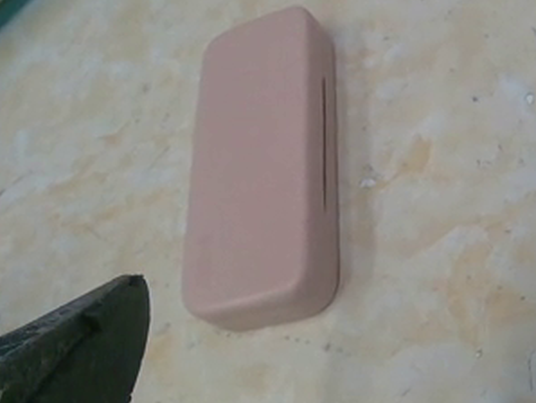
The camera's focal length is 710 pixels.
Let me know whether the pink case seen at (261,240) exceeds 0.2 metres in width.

no

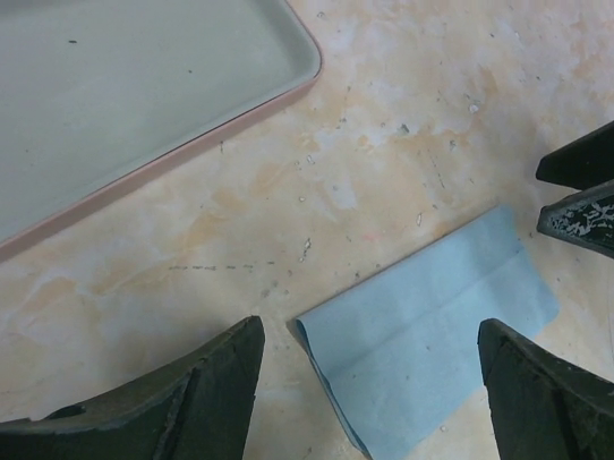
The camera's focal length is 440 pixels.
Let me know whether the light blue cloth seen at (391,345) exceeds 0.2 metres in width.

no

